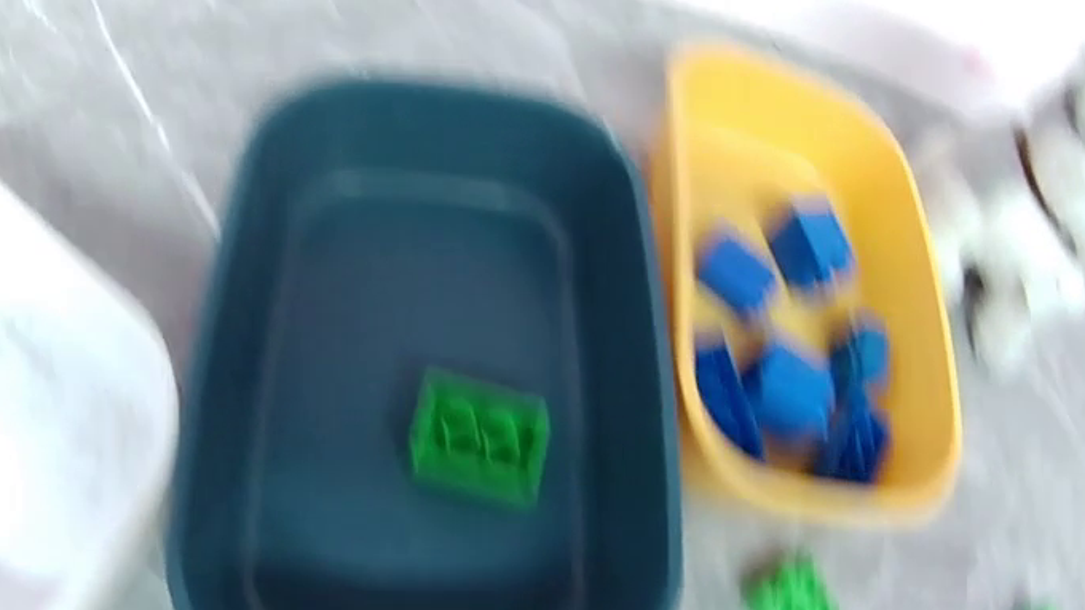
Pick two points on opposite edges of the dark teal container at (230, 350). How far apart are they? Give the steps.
Actual size ~ 16.1 cm
Edge pixels: (193, 366), (667, 366)
Size in the image = 667 - 193 = 474 px
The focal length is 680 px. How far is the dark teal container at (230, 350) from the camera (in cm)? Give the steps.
Depth = focal length * actual size / size in the image = 680 * 16.1 / 474 = 23.1 cm
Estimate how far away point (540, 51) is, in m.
0.386
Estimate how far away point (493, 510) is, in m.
0.263
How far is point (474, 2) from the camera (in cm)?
40.0
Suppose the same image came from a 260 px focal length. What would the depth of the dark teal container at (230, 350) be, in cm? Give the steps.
Depth = focal length * actual size / size in the image = 260 * 16.1 / 474 = 8.8 cm
